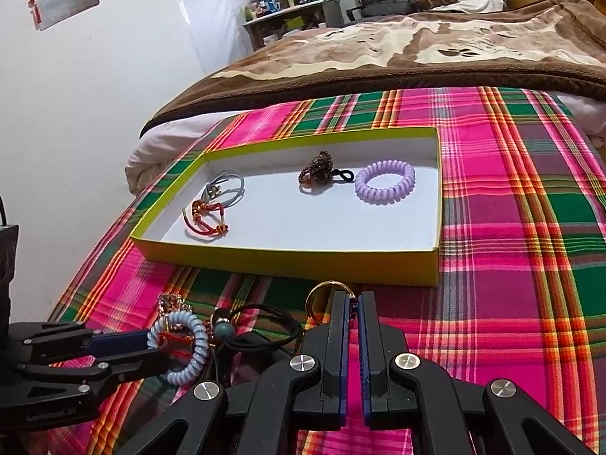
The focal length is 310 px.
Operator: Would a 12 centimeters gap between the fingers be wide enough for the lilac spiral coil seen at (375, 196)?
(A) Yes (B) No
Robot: A
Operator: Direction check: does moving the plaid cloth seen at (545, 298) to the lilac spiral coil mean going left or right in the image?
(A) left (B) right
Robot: A
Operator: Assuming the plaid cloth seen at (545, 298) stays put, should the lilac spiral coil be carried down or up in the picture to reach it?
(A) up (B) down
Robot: B
